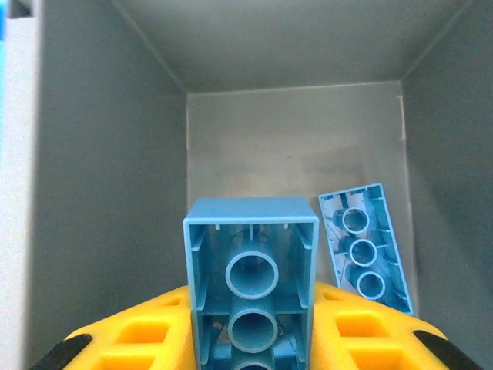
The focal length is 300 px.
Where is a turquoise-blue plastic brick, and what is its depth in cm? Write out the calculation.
Position in the image: (250, 247)
Edge pixels: (189, 283), (313, 283)
Size in pixels = 313 - 189 = 124 px
Physical size ≈ 2.9 cm
Depth = focal length * physical size / size in pixels = 300 * 2.9 / 124 = 7.0 cm
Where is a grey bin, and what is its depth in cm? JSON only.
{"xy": [148, 107], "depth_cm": 13.3}
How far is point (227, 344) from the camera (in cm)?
8.2
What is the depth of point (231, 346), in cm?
8.2
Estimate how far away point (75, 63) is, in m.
0.09
